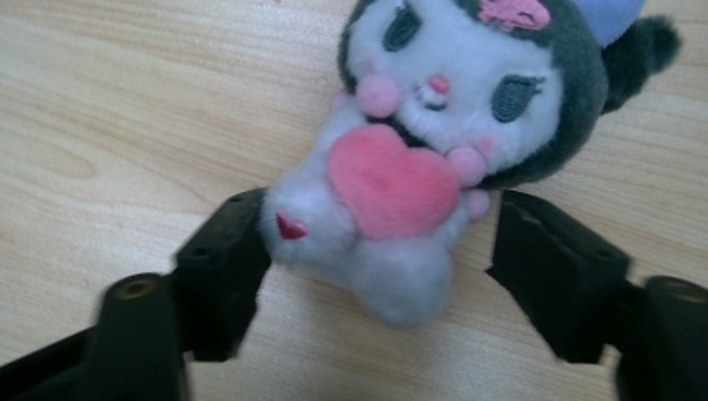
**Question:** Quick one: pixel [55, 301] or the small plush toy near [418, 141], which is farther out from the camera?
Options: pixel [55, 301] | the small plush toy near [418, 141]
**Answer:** pixel [55, 301]

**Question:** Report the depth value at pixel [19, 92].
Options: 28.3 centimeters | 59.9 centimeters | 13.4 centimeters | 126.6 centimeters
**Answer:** 13.4 centimeters

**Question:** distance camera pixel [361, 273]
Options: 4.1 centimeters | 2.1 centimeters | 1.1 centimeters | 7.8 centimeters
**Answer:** 7.8 centimeters

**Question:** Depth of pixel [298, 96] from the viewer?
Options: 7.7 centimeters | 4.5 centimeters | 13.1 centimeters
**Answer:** 13.1 centimeters

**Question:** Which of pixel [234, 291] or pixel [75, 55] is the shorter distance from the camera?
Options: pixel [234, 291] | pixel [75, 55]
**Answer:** pixel [234, 291]

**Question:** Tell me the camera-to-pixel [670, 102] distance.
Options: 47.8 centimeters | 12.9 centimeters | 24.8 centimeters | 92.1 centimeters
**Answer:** 12.9 centimeters

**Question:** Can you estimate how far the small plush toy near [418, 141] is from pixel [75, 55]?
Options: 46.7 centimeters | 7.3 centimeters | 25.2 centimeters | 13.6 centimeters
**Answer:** 13.6 centimeters

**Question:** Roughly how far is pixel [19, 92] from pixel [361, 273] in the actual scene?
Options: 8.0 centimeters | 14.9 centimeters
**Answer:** 14.9 centimeters

